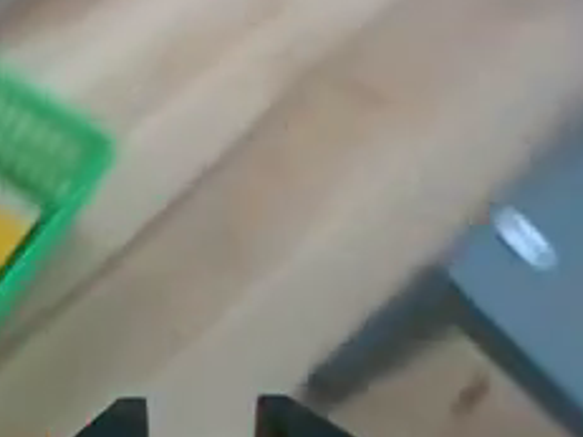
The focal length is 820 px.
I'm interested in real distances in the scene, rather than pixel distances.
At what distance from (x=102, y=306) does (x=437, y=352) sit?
0.137 metres

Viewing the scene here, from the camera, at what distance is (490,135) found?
0.392m

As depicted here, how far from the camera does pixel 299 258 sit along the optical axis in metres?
0.347

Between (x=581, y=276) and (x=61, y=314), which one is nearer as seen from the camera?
(x=581, y=276)

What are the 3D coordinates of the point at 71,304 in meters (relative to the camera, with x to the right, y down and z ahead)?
(-0.087, 0.034, 0.316)

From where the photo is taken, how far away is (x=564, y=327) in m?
0.212

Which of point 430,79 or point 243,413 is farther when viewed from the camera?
point 430,79

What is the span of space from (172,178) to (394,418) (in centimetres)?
13.4

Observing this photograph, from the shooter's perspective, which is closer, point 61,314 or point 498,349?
point 498,349

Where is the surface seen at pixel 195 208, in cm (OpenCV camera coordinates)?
(-4.1, -0.4, 34.6)

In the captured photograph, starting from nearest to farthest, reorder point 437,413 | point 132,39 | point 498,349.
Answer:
1. point 498,349
2. point 437,413
3. point 132,39

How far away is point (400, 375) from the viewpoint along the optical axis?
0.336 m

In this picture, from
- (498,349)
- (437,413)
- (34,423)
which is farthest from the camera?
(437,413)

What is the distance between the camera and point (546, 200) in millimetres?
220

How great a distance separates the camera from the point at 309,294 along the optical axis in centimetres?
34.1

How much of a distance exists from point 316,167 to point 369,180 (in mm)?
23

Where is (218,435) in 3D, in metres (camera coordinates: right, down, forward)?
(-0.028, 0.083, 0.309)

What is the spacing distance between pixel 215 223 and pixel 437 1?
162mm

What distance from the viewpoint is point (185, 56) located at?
0.377 m

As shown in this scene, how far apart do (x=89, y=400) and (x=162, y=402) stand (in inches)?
1.12

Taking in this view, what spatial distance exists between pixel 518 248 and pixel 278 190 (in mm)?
156

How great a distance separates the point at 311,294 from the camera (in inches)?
13.45

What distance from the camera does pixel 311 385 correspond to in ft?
1.069
